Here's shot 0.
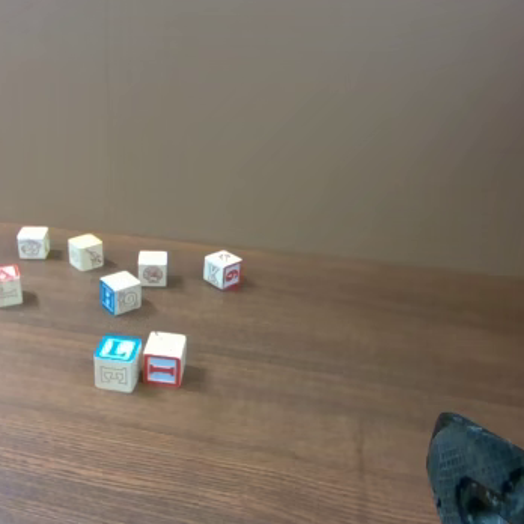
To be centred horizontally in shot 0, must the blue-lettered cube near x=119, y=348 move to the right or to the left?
right
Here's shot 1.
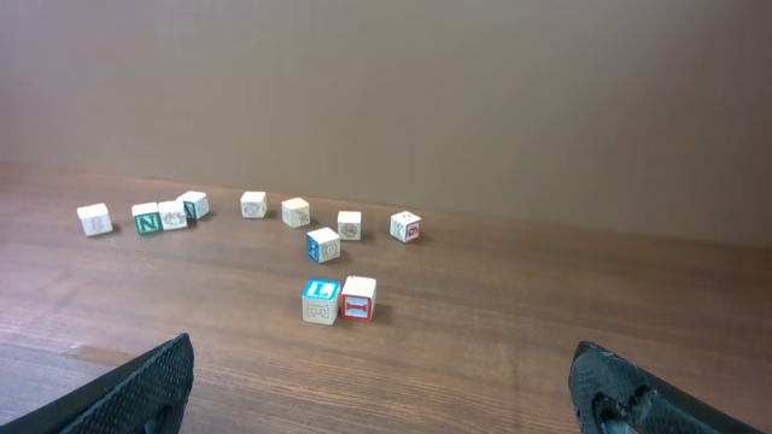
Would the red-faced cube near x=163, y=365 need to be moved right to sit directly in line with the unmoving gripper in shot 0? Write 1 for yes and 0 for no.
1
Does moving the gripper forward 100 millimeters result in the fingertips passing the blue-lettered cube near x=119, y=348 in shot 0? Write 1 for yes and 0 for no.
0
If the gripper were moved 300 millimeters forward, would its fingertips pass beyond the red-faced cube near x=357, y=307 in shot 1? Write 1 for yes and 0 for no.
1
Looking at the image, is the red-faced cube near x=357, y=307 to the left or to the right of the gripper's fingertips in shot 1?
left
